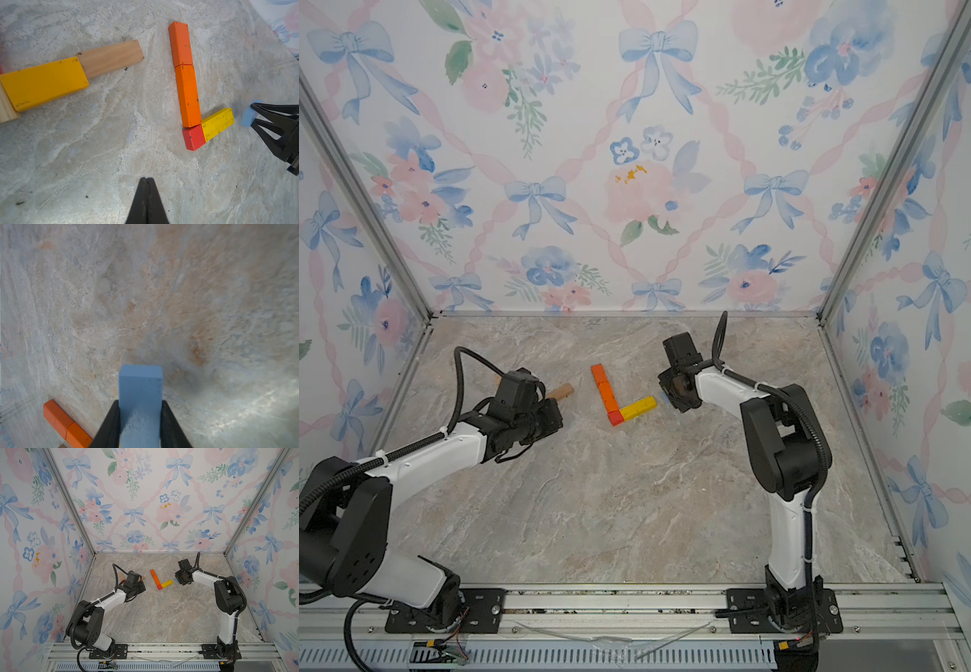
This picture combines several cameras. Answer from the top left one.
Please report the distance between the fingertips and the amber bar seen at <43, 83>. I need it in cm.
11.6 centimetres
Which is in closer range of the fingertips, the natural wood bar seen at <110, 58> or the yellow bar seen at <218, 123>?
the natural wood bar
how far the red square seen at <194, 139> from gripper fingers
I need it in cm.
12.9 centimetres
